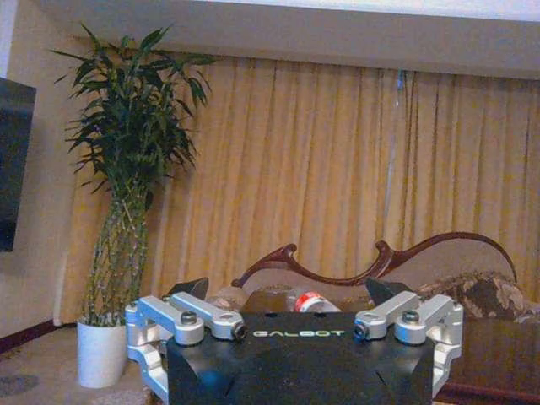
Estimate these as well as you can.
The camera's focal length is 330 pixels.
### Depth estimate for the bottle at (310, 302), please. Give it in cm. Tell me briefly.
The distance from the camera to the bottle at (310, 302) is 60.3 cm.

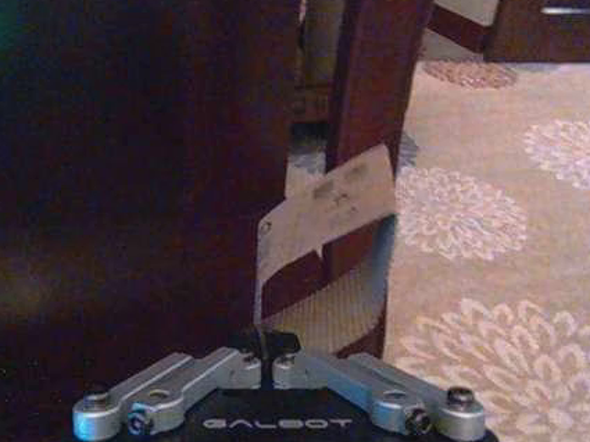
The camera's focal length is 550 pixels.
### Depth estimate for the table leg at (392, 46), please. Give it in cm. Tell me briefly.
The distance from the camera to the table leg at (392, 46) is 48.4 cm.

